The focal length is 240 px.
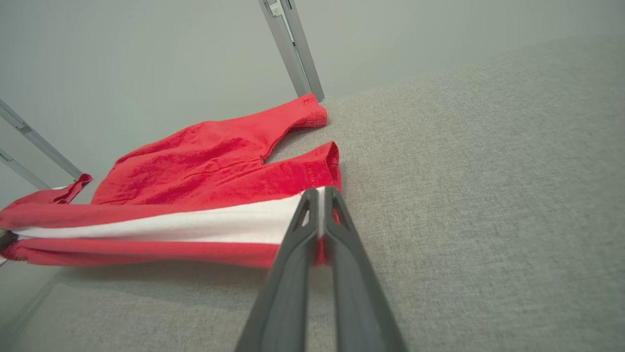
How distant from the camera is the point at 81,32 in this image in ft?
1.955

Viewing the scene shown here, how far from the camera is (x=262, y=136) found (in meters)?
0.287

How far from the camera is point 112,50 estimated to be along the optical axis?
62.3 centimetres

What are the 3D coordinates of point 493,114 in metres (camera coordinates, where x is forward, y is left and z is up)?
(0.207, -0.159, 0.054)

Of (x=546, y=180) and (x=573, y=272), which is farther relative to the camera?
(x=546, y=180)

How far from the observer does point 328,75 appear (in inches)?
24.98

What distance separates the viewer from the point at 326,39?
57.7 centimetres

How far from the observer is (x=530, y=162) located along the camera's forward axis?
15.8cm

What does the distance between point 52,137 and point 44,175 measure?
0.506 ft

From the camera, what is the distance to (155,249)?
0.504 ft

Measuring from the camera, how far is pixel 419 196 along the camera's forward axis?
0.549ft

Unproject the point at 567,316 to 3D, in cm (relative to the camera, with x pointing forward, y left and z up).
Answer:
(9.8, -11.1, -6.1)

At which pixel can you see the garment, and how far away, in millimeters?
(204,161), 278 millimeters

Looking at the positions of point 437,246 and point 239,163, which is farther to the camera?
point 239,163

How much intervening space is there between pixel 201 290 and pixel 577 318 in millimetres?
209

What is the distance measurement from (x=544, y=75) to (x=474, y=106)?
8.5 centimetres

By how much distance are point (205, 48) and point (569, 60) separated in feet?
2.237

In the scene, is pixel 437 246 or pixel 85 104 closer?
pixel 437 246
